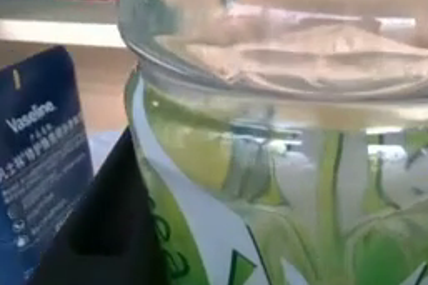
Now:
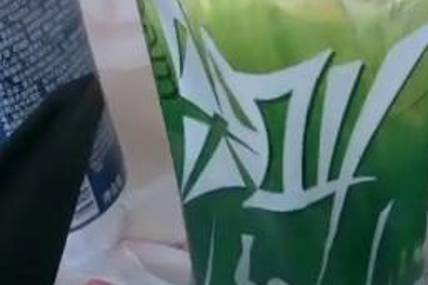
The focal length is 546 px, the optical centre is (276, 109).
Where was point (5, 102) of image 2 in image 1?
out of view
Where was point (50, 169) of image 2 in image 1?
on the gripper
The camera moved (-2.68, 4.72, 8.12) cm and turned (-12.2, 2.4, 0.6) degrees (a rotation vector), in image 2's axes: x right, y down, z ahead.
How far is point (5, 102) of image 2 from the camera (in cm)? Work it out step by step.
In image 1: out of view, so can't triangulate
Depth by eye ≈ 16.6 cm
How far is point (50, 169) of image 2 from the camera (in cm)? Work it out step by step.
In image 1: it moves with the camera, so can't triangulate
Depth by eye ≈ 9.3 cm
